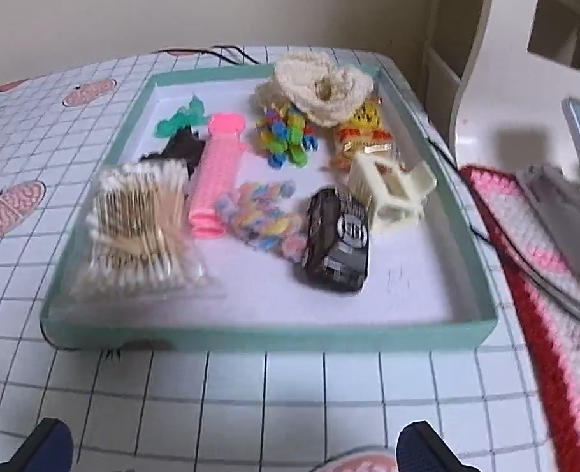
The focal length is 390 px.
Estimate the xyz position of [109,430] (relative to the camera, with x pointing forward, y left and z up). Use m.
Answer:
(0.147, 0.081, -0.086)

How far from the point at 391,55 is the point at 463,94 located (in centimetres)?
32.0

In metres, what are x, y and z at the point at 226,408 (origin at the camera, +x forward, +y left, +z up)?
(0.159, 0.027, -0.076)

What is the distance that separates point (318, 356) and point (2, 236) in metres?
0.23

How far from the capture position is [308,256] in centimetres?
19.7

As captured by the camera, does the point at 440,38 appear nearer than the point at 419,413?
No

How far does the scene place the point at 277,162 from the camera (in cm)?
27.0

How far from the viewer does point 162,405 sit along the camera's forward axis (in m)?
0.16

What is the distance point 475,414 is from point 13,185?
36.0 cm

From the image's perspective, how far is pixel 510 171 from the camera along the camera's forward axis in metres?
0.31

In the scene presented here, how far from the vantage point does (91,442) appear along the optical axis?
142 mm

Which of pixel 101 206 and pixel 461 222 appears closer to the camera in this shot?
pixel 101 206

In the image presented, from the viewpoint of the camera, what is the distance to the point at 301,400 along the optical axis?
0.535ft

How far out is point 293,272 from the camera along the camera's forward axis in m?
0.21

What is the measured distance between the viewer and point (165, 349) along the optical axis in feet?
0.57

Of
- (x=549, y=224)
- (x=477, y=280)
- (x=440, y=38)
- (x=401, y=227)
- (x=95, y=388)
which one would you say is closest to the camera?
(x=95, y=388)

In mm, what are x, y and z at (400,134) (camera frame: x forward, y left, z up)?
(309, -92, 85)

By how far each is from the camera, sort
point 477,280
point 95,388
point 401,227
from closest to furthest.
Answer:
point 95,388, point 477,280, point 401,227

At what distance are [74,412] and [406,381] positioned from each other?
0.16 m

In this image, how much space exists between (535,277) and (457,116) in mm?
156

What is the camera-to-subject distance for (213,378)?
0.554ft

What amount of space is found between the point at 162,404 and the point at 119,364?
32 mm

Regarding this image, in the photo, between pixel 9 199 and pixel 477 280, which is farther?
pixel 9 199
